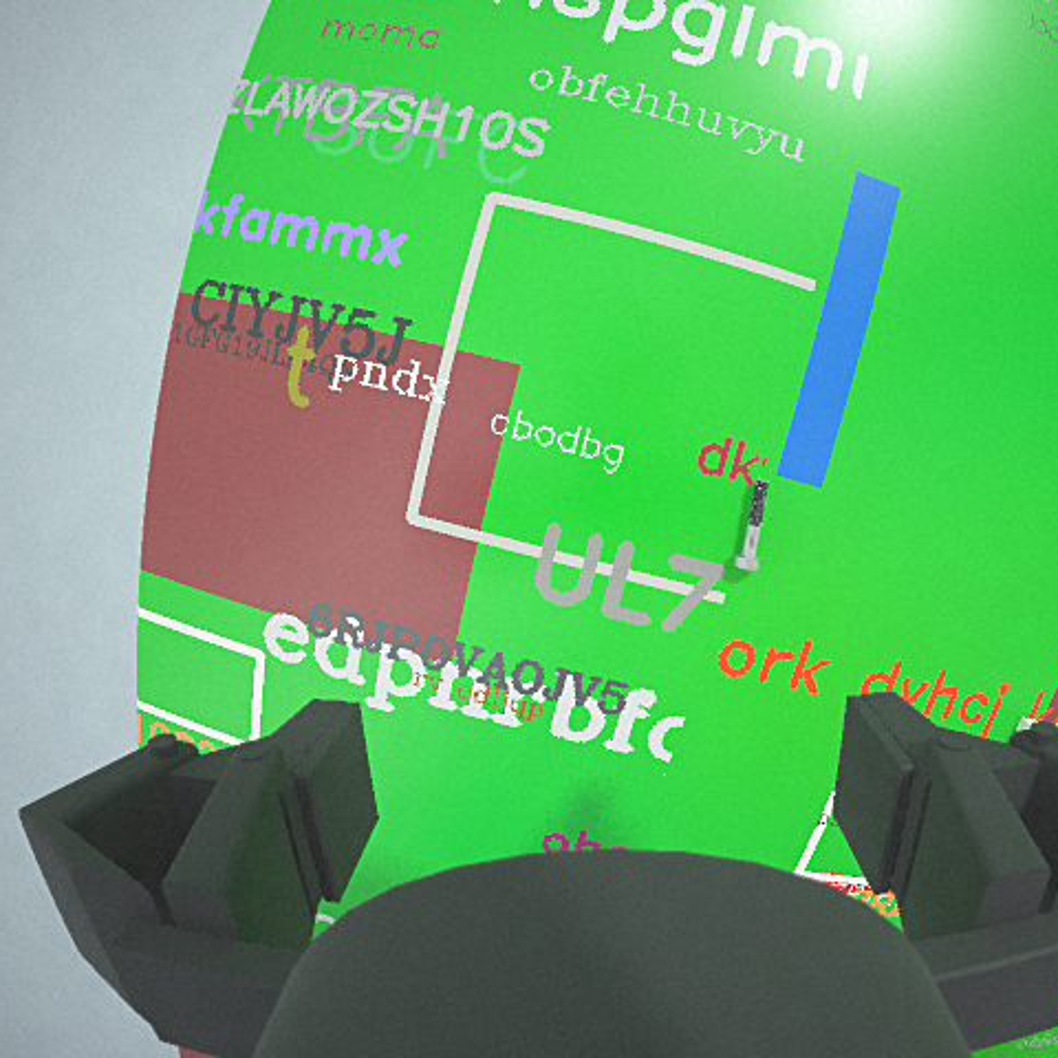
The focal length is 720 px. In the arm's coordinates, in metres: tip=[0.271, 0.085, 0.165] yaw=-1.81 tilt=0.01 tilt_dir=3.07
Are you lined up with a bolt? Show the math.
Bolt: at (752, 530)
Spot straight below the gripper: (601, 598)
Gap right in the picture ≈ 0.041 m
Gap up in the picture ≈ 0.020 m
Picture right, in the arm's axes = (cos(yaw), sin(yaw)) = (cos(-1.81), sin(-1.81)) = (-0.237, -0.972)
Picture up, in the arm's axes = (-sin(yaw), cos(yaw)) = (0.972, -0.237)
Move = gap right × picture right + gap up × picture up = 0.041 × (-0.237, -0.972) + 0.020 × (0.972, -0.237) = (0.010, -0.045) m
Target = tip + move = (0.271, 0.085) + (0.010, -0.045) = (0.281, 0.040) m
Length of the move = √(0.010² + (-0.045)²) = 0.046 m
Lined up (within 0.02 m)? 0.046 ≥ 0.02, so no
